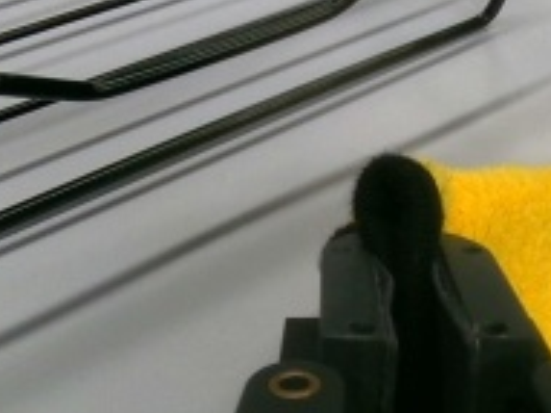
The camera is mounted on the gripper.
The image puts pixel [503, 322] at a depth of 7 cm.
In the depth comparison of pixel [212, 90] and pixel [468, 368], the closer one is pixel [468, 368].
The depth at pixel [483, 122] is 17 cm.
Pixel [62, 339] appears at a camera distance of 13 cm.
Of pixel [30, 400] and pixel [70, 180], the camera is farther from pixel [70, 180].
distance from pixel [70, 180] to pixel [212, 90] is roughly 4 cm
